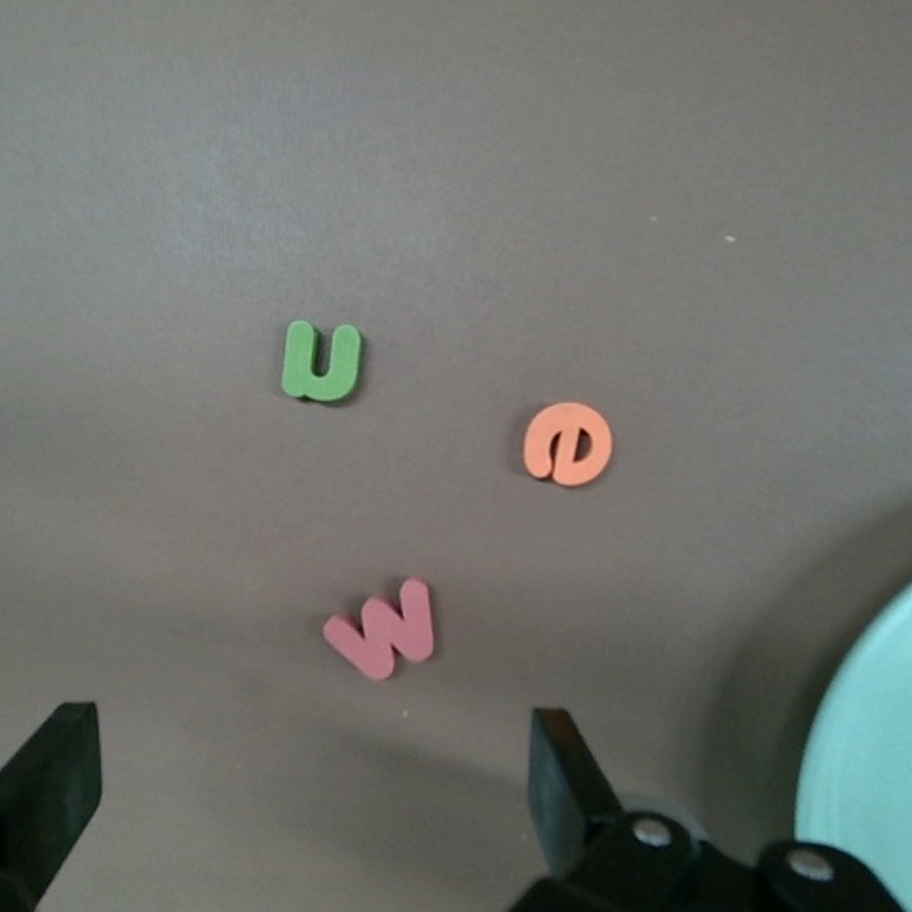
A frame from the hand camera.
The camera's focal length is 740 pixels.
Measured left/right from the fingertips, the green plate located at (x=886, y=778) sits 7 in right.
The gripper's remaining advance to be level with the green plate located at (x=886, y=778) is 2 in.
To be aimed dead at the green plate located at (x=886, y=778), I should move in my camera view down.
